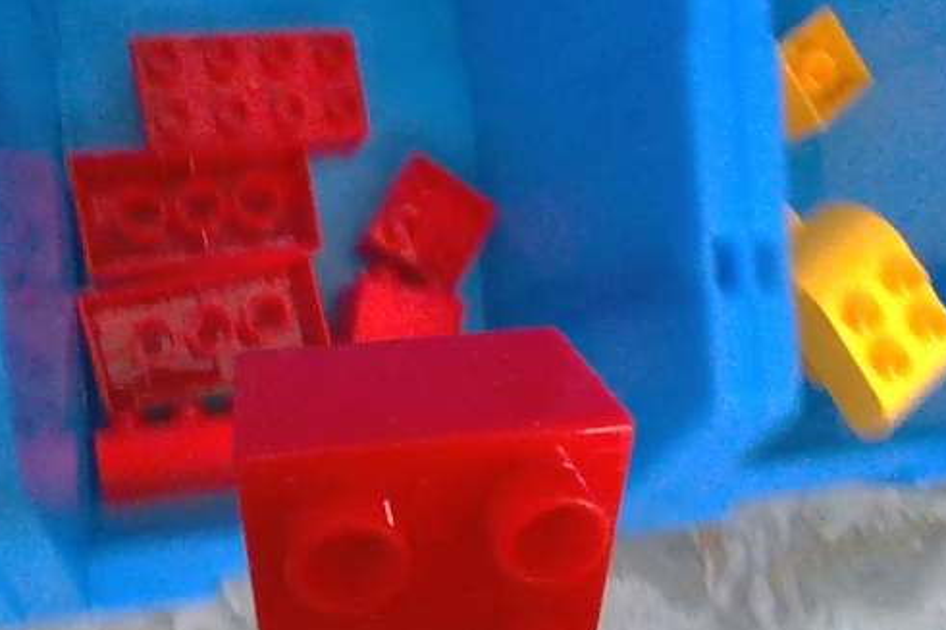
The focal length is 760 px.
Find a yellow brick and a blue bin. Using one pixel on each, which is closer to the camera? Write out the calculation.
Yellow brick: at (877, 332), depth ~ 20.7 cm
Blue bin: at (604, 99), depth ~ 18.3 cm
Compare the depths: 18.3 < 20.7
Closer to the camera: blue bin
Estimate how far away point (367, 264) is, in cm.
24.4
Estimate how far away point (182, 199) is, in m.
0.207
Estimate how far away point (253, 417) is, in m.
0.064
